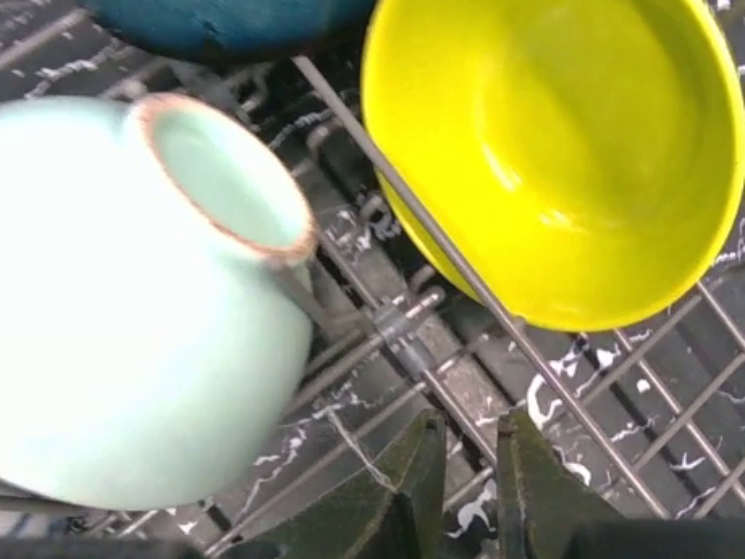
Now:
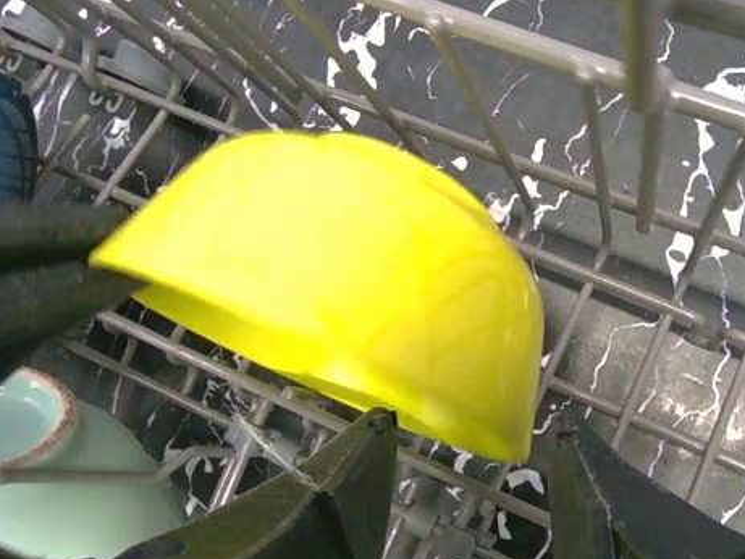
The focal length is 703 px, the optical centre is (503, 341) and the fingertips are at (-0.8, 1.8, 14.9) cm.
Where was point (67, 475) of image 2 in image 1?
[292, 284]
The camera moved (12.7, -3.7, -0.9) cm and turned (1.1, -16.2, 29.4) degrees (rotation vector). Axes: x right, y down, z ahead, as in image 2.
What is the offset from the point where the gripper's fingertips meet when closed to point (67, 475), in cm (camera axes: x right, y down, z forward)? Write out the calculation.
Match in image 1: (292, 284)
Lens distortion: small
With the camera's turn undone = (292, 284) rotated by (-1.1, 16.2, -29.4) degrees = (491, 356)
Parallax in x = 491 − 67 = 424 px
Pixels from centre = 491 − 503 = -12 px
Depth = (focal length × move right − pixels from centre × move ahead) / parallax = (703 × 12.7 − (-12) × (-0.9)) / 424 = (8928.1 − 10.8) / 424 = 8917.3 / 424 = 21.0 cm
Right of the camera ≈ -13.2 cm
Down from the camera ≈ 4.1 cm
From the fingertips = (right, down, depth) − fingertips = (-13.2, 4.1, 21.0) − (-0.8, 1.8, 14.9) = (-12.4, 2.3, 6.1) cm
If I closed now, would that point be between the fingertips? no
